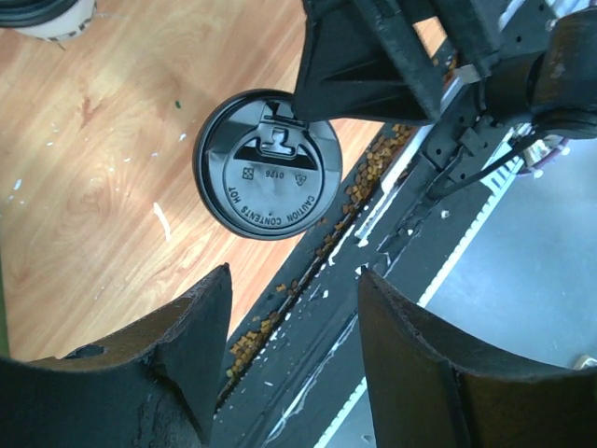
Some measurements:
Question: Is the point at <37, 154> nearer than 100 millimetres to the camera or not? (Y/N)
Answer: N.

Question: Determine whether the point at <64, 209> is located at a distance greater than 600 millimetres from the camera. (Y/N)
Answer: N.

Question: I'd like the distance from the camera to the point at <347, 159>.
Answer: Approximately 376 millimetres.

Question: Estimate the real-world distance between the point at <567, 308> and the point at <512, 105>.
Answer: Approximately 298 millimetres.

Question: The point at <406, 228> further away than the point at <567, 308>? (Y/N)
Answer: N.

